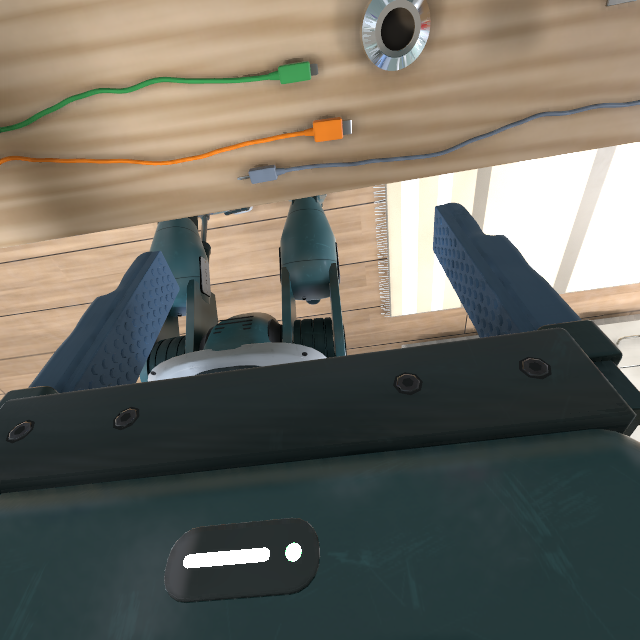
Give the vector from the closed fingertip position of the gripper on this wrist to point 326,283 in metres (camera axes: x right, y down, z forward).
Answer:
(0.021, -0.038, 0.507)

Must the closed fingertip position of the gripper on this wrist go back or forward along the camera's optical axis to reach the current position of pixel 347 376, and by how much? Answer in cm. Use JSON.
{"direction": "back", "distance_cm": 8.6}

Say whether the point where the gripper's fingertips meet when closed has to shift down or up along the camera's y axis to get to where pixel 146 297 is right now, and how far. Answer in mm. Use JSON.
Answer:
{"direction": "down", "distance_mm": 21}

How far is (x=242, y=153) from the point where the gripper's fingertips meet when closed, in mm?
265

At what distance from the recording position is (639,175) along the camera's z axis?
49.00 inches

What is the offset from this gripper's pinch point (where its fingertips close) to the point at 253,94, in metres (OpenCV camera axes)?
(-0.052, -0.179, 0.182)

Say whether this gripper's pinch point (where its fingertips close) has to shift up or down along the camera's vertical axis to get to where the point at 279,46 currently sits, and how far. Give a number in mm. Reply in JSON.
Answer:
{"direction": "up", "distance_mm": 207}

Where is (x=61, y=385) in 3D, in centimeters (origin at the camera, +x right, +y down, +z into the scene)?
(-6.7, 1.7, 9.3)

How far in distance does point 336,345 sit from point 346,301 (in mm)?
992

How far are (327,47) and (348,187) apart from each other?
0.406 ft

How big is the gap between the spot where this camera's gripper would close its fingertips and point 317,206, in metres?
0.59

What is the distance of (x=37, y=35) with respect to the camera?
0.983 feet

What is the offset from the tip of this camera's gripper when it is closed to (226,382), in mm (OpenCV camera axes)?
(-9, 41, -82)

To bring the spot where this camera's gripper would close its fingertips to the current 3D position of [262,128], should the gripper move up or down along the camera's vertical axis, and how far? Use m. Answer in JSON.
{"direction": "up", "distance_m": 0.158}

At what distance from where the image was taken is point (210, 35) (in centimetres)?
30.3

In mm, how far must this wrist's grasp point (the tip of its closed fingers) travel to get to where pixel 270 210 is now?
1214

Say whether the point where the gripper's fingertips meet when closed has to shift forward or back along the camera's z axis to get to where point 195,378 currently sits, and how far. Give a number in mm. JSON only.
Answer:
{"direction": "back", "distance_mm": 80}

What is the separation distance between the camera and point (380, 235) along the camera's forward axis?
1371 mm

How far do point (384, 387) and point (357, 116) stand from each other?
0.35 meters

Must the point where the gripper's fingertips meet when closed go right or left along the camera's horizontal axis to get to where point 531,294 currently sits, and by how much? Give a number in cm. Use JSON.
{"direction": "right", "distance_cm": 6.2}
